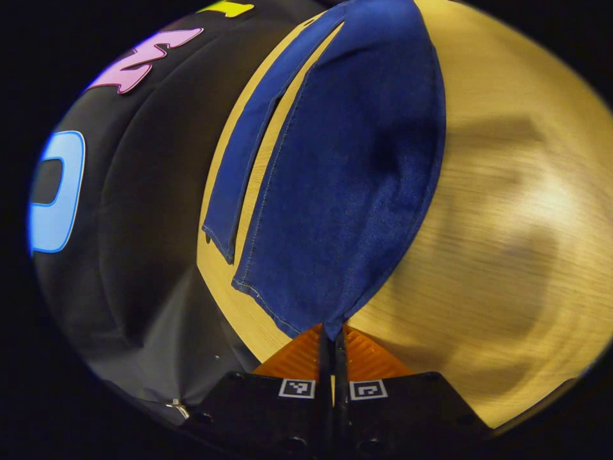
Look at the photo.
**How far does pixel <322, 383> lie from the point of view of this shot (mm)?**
63

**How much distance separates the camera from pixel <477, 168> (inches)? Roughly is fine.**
3

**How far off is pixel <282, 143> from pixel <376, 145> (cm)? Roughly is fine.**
12

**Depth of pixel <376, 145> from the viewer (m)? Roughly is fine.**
0.12

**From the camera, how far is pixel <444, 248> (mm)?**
83

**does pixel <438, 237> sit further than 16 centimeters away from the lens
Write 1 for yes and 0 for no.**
0

